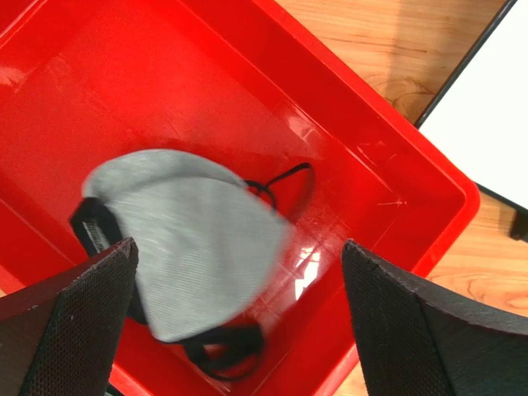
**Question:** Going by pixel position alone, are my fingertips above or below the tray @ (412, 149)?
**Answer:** below

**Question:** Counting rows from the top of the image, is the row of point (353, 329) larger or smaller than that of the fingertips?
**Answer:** larger

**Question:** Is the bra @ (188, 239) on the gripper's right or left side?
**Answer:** left

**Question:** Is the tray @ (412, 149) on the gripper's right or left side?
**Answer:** right

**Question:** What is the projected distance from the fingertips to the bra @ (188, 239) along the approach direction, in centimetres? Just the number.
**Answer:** 7.9

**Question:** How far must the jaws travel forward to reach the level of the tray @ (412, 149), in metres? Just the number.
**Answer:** 0.135

